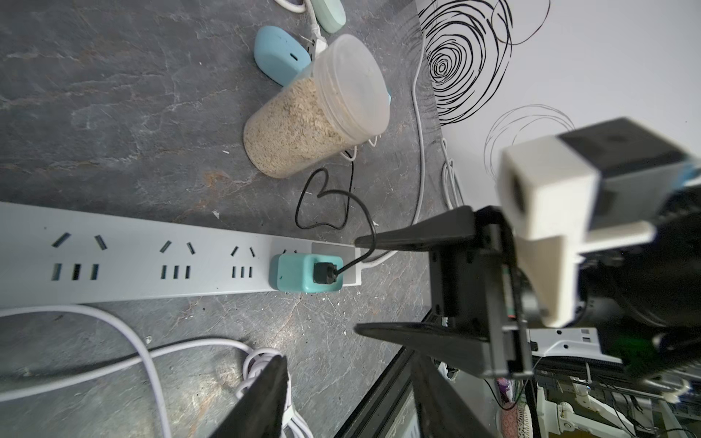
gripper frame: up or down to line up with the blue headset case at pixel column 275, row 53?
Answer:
up
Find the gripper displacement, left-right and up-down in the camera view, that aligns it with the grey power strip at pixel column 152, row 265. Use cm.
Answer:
left 11.5 / up 0.1
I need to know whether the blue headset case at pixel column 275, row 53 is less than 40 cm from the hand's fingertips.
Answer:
Yes.
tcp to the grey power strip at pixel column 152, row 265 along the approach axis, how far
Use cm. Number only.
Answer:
5.5
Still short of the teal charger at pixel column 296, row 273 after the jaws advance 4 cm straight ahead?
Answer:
Yes.
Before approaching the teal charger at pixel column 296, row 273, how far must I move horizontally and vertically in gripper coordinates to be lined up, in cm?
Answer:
left 3.7 / down 2.2
